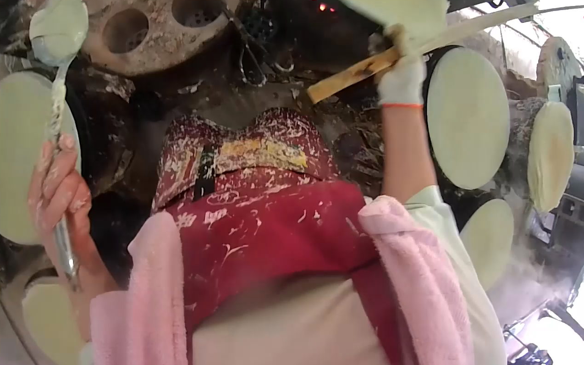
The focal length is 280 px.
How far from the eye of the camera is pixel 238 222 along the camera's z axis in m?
0.262

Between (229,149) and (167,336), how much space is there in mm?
342

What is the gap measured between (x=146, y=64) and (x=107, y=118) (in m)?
0.262

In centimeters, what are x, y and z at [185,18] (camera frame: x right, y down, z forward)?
(-26.6, -43.7, 60.9)

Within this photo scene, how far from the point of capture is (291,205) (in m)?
0.264

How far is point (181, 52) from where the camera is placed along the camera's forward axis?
47.1 centimetres

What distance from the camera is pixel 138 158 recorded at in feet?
3.476

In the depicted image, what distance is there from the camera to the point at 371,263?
0.807 ft

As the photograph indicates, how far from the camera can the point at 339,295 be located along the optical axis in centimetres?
21.6

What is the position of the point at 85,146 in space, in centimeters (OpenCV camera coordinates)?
(-40.6, -8.1, 44.7)

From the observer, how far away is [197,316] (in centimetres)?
20.6

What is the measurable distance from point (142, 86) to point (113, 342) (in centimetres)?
82.7

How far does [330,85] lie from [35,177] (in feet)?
1.395

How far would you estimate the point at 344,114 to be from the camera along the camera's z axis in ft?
3.445

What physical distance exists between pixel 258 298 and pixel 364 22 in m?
0.580

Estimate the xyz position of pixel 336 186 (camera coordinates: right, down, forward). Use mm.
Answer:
(48, 4, 300)

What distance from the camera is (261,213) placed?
25.4cm
